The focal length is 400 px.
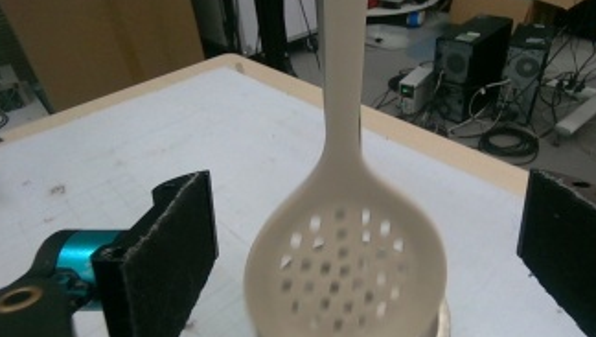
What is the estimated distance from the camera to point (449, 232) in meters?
0.362

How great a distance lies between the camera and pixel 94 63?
1908mm

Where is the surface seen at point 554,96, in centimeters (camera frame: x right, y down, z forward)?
(118.2, -33.1, 176.2)

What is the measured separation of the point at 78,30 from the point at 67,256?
2057 mm

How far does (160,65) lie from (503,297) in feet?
6.695

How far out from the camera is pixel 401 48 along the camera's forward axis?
8.226 ft

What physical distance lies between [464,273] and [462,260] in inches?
0.54

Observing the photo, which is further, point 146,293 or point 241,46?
point 241,46

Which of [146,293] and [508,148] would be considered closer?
[146,293]

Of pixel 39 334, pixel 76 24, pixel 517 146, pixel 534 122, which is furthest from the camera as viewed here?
pixel 76 24

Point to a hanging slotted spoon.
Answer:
(346, 277)

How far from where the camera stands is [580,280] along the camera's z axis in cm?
7.6

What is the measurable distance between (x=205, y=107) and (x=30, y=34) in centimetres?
156.1

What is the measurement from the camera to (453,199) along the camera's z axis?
398 mm

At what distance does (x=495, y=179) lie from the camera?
43.7 cm

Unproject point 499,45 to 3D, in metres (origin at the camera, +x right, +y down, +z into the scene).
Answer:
(0.847, -0.518, 1.631)

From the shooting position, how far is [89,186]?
1.599 feet

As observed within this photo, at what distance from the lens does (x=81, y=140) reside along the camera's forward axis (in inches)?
22.90
